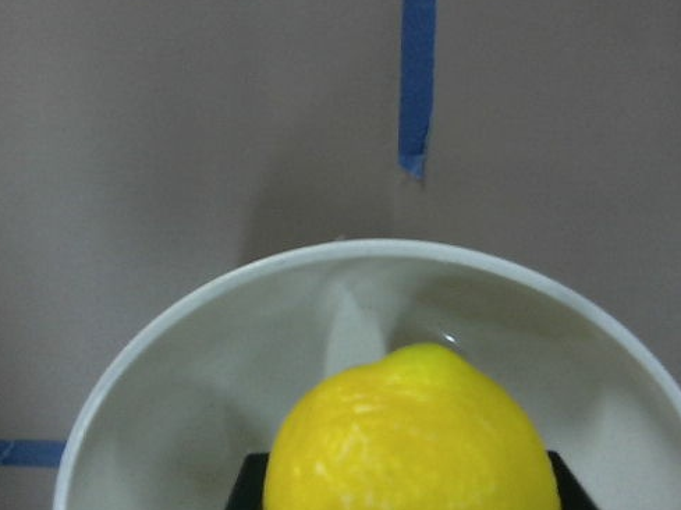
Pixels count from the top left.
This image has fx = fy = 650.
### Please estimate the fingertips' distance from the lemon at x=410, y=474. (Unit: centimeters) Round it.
4

